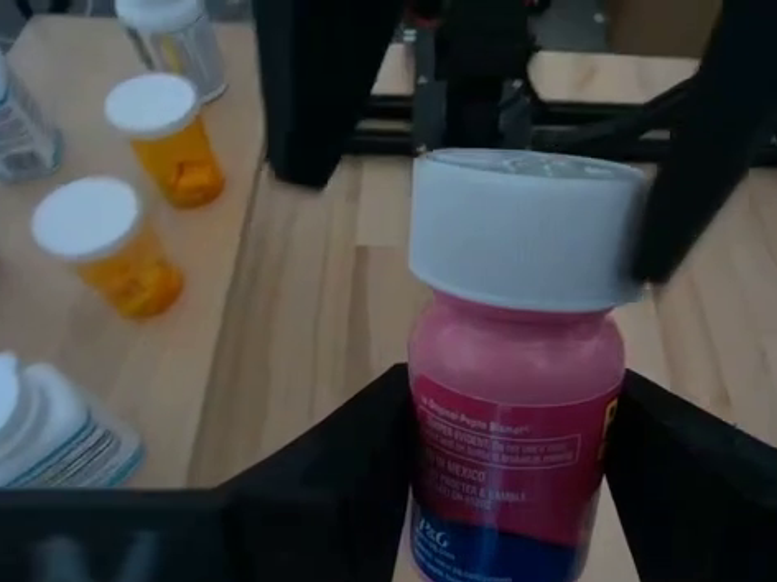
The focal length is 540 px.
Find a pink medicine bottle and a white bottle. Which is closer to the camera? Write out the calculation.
Pink medicine bottle: at (522, 214), depth ≈ 7.4 cm
White bottle: at (168, 25), depth ≈ 32.0 cm
Compare the depths: 7.4 < 32.0
Closer to the camera: pink medicine bottle
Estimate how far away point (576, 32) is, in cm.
211.1
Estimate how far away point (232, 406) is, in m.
0.417
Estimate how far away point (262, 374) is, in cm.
43.2
